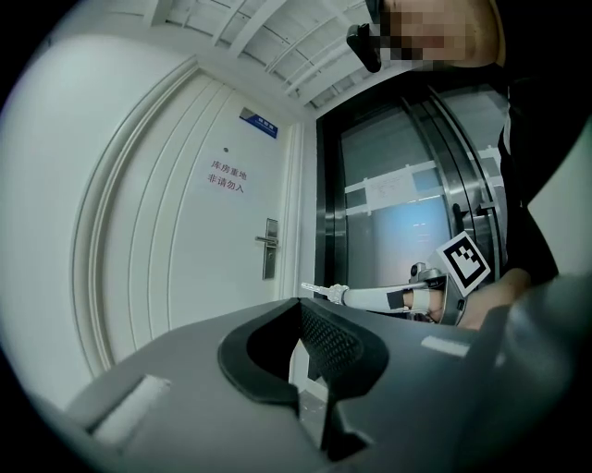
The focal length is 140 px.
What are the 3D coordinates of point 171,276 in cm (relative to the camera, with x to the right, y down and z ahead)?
(-47.8, 16.1, 40.8)

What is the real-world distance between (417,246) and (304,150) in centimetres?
107.5

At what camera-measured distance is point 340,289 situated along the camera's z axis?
6.86 inches

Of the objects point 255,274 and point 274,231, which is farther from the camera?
point 274,231

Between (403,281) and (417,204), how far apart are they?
45.9 centimetres

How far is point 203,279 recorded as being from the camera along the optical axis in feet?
1.622

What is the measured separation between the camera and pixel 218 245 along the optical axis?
1.842ft

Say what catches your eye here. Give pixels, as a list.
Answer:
- key [317,290]
- dark glass panel [398,230]

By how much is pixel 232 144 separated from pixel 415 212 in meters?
1.115

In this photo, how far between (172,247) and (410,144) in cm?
148.0

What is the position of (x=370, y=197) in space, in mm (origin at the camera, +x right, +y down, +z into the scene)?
(511, -263, 905)

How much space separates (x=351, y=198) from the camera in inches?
39.89

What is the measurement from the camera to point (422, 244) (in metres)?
0.625

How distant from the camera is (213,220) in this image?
0.556 m

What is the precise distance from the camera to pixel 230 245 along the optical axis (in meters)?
0.601

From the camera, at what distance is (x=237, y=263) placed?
612 mm

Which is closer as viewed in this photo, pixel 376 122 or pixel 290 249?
pixel 290 249
